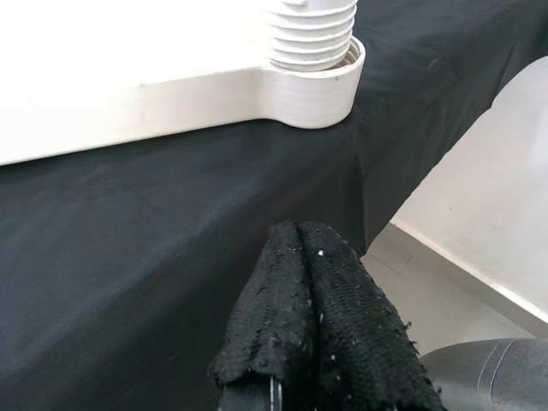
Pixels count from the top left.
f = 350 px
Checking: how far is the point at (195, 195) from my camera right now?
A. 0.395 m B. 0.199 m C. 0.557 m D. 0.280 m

B. 0.199 m

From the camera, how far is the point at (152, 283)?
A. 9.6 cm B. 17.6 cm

B. 17.6 cm

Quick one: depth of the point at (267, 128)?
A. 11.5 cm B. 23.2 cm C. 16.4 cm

B. 23.2 cm

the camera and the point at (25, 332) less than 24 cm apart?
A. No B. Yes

B. Yes

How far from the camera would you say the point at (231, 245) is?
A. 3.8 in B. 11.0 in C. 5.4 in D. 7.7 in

D. 7.7 in

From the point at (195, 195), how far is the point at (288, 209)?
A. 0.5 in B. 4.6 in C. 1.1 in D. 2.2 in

D. 2.2 in

